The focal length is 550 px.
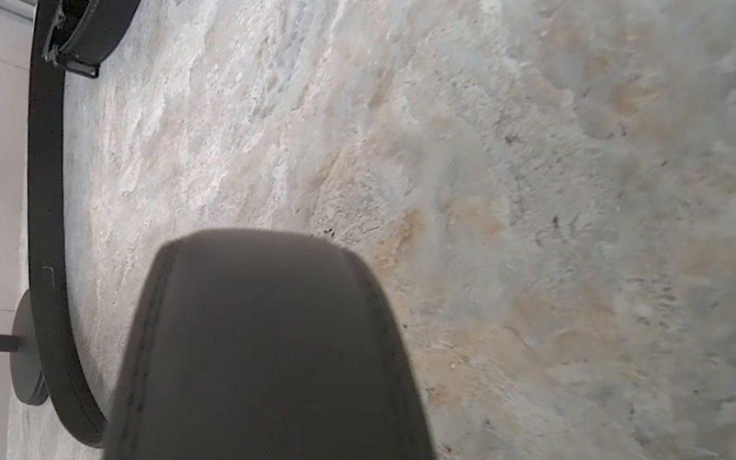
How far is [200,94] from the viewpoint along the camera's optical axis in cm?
37.8

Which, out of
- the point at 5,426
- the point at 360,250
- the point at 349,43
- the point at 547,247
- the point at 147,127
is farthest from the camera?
the point at 5,426

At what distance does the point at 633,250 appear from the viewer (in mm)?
184

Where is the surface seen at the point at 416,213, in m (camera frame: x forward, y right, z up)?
(0.238, 0.017, 0.004)

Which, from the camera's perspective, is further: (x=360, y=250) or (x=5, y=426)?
(x=5, y=426)

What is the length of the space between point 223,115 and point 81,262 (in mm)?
247

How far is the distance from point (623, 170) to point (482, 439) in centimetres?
9.3

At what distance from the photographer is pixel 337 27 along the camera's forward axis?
29.2 centimetres

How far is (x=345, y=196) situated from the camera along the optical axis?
26.8 centimetres

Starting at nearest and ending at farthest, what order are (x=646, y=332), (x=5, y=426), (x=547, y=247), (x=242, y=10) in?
1. (x=646, y=332)
2. (x=547, y=247)
3. (x=242, y=10)
4. (x=5, y=426)

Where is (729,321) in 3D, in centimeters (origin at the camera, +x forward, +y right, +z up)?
(16.5, 9.2, -2.4)

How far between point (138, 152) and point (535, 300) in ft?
1.150

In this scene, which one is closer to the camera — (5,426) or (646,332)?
(646,332)

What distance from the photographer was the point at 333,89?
0.287 m

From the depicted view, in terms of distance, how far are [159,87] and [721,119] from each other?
0.365 meters

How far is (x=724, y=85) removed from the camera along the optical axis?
0.178 meters

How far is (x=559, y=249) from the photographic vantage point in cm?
19.8

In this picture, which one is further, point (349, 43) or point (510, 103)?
point (349, 43)

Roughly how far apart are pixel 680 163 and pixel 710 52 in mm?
28

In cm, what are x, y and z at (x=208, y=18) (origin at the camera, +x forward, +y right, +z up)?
(38.6, -11.3, 13.3)

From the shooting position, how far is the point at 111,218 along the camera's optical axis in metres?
0.456

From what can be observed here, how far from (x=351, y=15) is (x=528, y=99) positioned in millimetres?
109

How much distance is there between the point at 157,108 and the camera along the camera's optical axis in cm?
42.3
